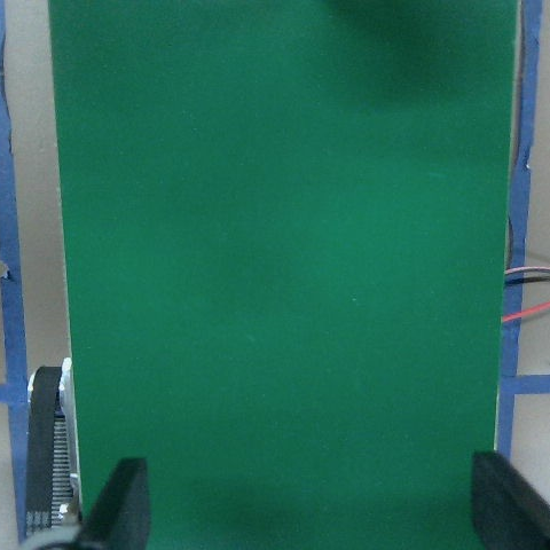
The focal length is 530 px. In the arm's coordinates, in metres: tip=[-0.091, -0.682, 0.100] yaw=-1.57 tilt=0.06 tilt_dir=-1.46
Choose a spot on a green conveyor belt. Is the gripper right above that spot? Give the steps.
Green conveyor belt: pixel (283, 166)
Going straight down, the gripper lands at: (295, 428)
Error right in the image ≈ -0.003 m
Error up in the image ≈ 0.091 m
Image right, in the arm's axes = (cos(yaw), sin(yaw)) = (cos(-1.57), sin(-1.57)) = (0.001, -1.000)
Image up, in the arm's axes = (-sin(yaw), cos(yaw)) = (1.000, 0.001)
Move = error right · image right + error up · image up = -0.003 · (0.001, -1.000) + 0.091 · (1.000, 0.001) = (0.091, 0.003) m
Goal = tip + move = (-0.091, -0.682) + (0.091, 0.003) = (0.000, -0.679) m
Length of the move = √(0.091² + 0.003²) = 0.091 m
Lined up (within 0.02 m)? 0.091 ≥ 0.02, so no
